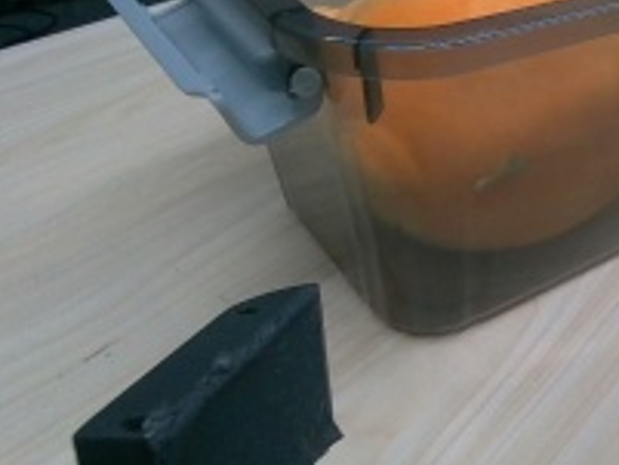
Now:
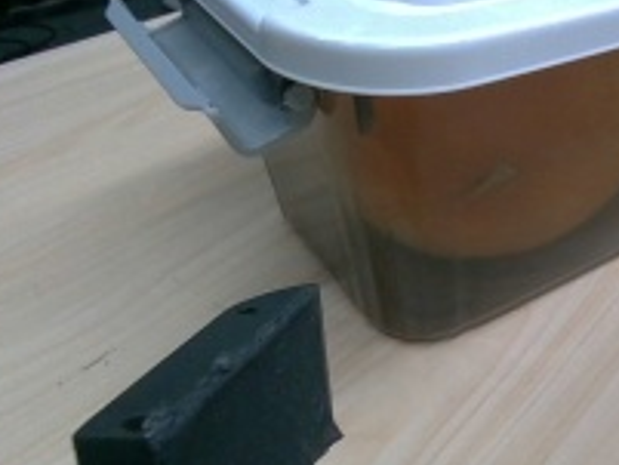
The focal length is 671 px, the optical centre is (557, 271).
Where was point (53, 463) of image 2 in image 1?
[53, 457]
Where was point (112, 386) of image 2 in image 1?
[113, 378]
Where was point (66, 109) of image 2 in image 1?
[67, 95]
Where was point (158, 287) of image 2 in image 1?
[160, 278]
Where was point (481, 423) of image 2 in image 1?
[489, 419]
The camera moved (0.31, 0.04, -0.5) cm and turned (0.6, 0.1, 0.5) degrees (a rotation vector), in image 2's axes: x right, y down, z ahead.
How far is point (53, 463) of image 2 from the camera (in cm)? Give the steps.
In image 1: (53, 457)
Lens distortion: too large to triangulate
Estimated depth ≈ 21.5 cm
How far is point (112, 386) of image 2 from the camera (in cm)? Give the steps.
In image 1: (113, 378)
Lens distortion: small
Without the rotation = (113, 378) rotated by (-0.6, -0.1, -0.5) degrees = (112, 389)
Disparity in y = 389 − 386 = 3 px, too small to triangulate
Estimated depth ≈ 23.7 cm
